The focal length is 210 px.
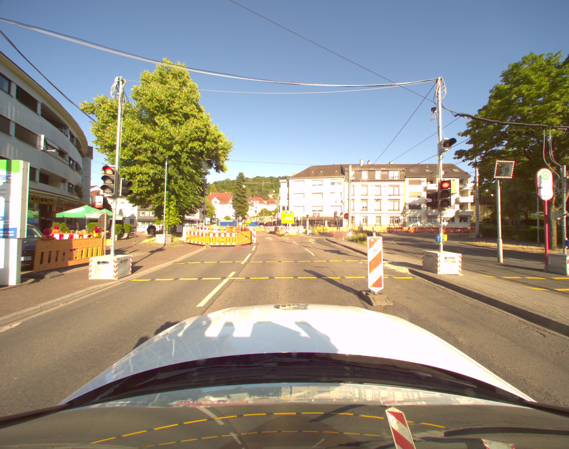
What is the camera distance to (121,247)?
530 inches

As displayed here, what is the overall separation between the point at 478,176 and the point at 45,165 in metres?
34.9

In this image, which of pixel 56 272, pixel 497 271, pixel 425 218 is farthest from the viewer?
pixel 425 218

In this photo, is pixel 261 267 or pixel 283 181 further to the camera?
pixel 283 181

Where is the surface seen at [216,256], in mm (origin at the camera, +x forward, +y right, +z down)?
(10678, -3594, 1628)

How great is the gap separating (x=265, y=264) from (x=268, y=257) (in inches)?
68.4

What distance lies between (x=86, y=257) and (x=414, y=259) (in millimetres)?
12829

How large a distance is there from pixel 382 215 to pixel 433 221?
10.9 metres

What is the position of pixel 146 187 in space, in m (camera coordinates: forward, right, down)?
(14.60, -9.72, -2.42)

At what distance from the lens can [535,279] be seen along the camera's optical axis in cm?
636

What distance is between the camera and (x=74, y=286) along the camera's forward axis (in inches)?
211

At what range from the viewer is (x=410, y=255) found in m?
11.3

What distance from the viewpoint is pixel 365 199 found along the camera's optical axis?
47.2 m

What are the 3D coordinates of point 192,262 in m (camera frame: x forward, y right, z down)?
(9.15, -4.14, 1.65)

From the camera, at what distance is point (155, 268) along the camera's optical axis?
25.9 feet

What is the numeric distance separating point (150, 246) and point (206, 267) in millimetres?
8721

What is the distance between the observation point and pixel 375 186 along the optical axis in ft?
155

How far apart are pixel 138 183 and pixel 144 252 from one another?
5431mm

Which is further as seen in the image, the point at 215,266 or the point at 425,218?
the point at 425,218

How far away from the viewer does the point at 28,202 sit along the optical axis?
5320 mm

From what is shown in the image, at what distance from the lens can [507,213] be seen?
79.1 feet

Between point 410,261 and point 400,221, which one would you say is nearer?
point 410,261

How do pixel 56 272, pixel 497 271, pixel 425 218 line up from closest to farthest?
pixel 56 272, pixel 497 271, pixel 425 218
